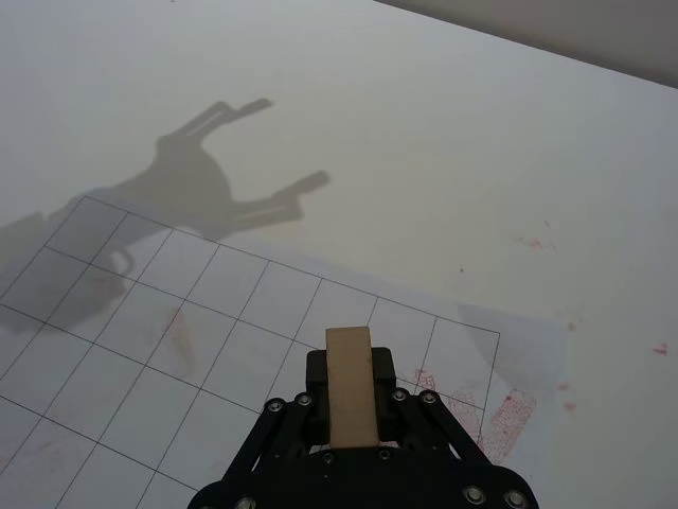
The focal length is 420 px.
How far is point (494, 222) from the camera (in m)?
0.249
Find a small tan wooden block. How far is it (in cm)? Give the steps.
Pixel: (350, 347)
Opposite edges: (329, 388), (373, 386)
Apparent span = √((373 - 329)² + (388 - 386)²) = 44 px
Real span ≈ 1.6 cm
Distance from the camera = focal length · real span / apparent span = 420 · 1.6 / 44 = 15.3 cm
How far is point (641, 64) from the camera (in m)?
0.300
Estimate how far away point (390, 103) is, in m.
0.296
